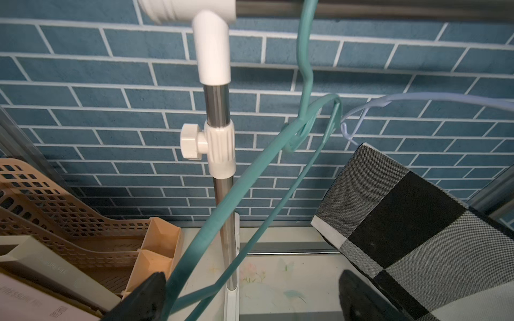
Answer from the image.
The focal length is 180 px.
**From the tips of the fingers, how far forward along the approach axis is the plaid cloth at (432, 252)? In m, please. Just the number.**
0.126

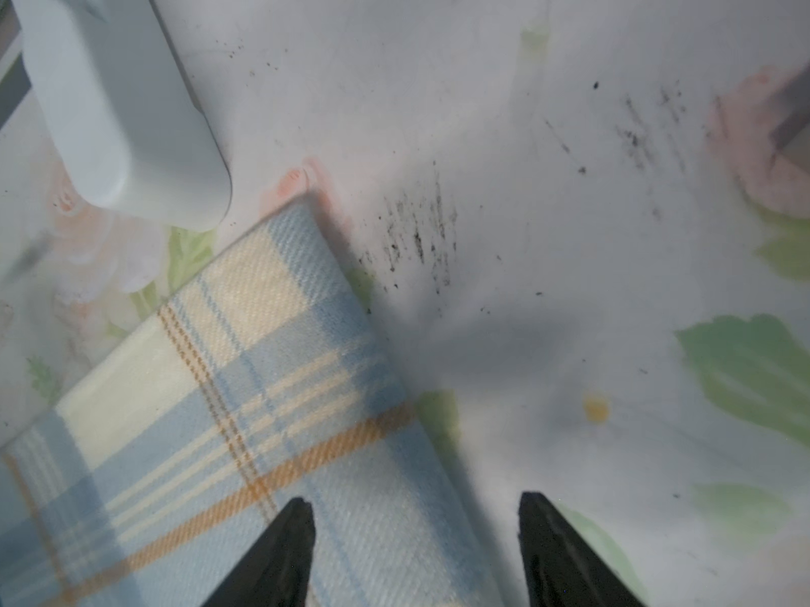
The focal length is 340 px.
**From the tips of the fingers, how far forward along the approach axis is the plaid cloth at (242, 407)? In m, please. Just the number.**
0.045

